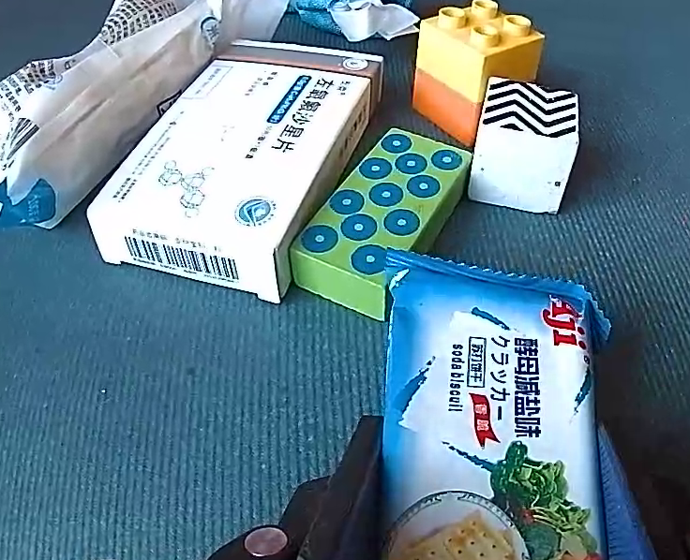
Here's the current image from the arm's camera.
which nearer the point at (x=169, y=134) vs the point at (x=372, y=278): the point at (x=372, y=278)
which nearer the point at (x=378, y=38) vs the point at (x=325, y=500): the point at (x=325, y=500)
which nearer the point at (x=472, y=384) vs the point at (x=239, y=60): the point at (x=472, y=384)
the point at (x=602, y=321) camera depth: 12.9 centimetres
